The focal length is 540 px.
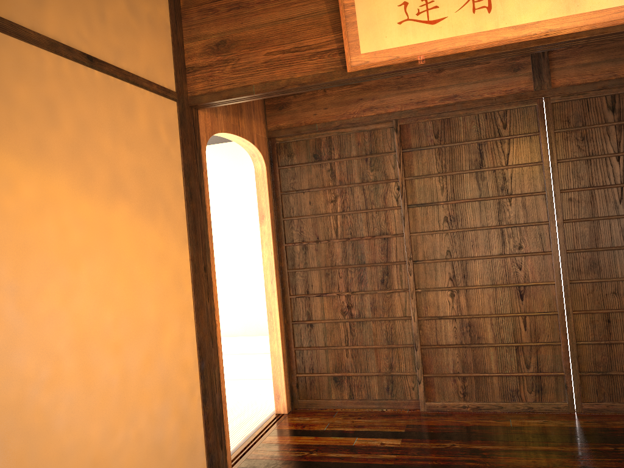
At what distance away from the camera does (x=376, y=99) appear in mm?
3755

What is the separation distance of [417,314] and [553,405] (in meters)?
1.00

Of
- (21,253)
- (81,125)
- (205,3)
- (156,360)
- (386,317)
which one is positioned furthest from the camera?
(386,317)

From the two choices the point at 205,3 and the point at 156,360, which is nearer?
the point at 156,360

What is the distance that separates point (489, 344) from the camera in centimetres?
354

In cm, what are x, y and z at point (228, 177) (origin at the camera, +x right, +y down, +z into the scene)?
(-113, -55, 726)

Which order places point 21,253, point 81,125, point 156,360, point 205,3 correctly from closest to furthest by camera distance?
point 21,253
point 81,125
point 156,360
point 205,3

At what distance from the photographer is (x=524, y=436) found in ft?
10.2

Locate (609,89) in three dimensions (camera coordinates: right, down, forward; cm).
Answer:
(184, -80, 334)

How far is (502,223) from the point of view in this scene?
3.53 meters

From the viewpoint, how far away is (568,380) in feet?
11.2

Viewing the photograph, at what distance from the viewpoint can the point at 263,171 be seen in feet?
12.8

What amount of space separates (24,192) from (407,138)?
2559 mm

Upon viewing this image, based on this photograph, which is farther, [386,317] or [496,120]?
[386,317]

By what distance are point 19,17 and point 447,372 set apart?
3.13 metres

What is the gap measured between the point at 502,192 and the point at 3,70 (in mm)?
2885

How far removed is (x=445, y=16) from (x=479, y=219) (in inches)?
60.6

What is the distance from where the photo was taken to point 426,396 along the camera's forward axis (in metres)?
3.67

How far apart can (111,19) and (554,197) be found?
108 inches

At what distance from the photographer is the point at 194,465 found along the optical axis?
2607 mm

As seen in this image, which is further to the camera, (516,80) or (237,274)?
(237,274)

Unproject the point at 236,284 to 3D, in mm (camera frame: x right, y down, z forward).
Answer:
(-1014, 889, 7223)

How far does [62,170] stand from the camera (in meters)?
1.95
